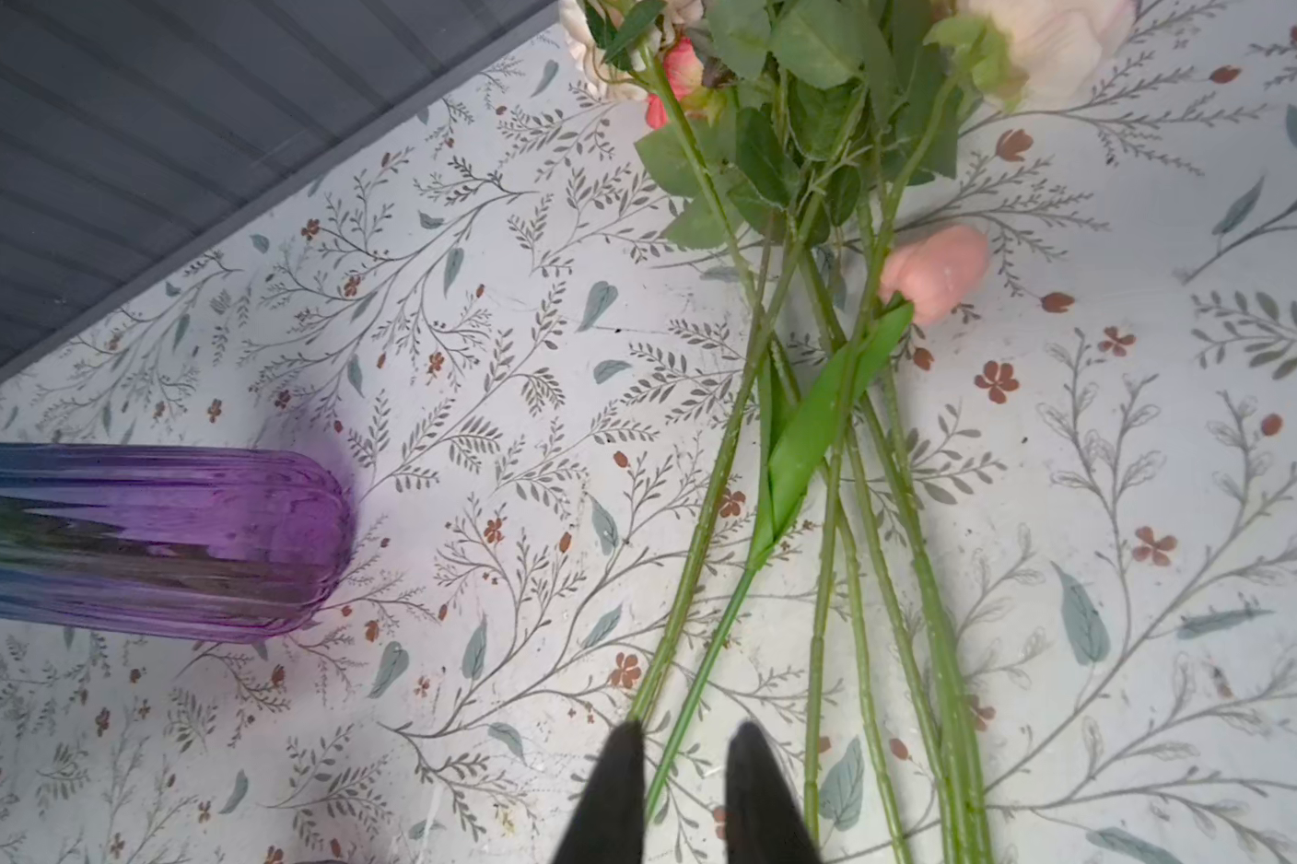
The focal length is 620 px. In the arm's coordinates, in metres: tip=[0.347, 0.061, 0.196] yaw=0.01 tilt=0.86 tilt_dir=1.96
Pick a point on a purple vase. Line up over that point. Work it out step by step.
Purple vase: pixel (171, 542)
Going straight down, the gripper lands at: (856, 668)
Error right in the picture: about -0.306 m
Error up in the picture: about 0.052 m
Picture right, in the arm's axes = (cos(yaw), sin(yaw)) = (cos(0.01), sin(0.01)) = (1.000, 0.010)
Picture up, in the arm's axes = (-sin(yaw), cos(yaw)) = (-0.010, 1.000)
Move = error right * picture right + error up * picture up = -0.306 * (1.000, 0.010) + 0.052 * (-0.010, 1.000) = (-0.307, 0.049) m
Target = tip + move = (0.347, 0.061) + (-0.307, 0.049) = (0.040, 0.110) m
Length of the move = sqrt((-0.307)^2 + 0.049^2) = 0.311 m
Lined up already (within 0.02 m)? 0.311 >= 0.02, so no
